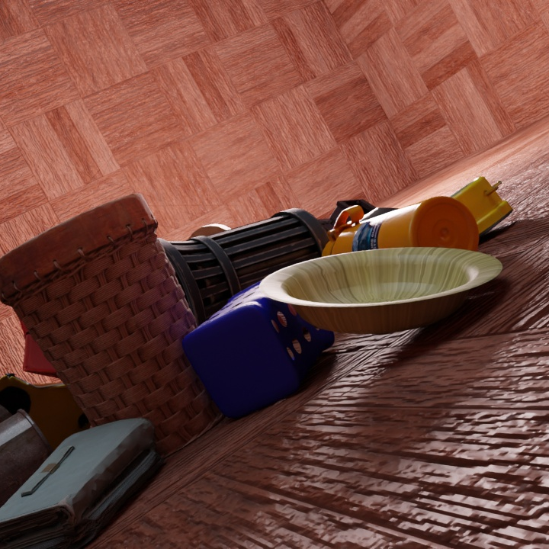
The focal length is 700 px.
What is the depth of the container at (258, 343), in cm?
60.5
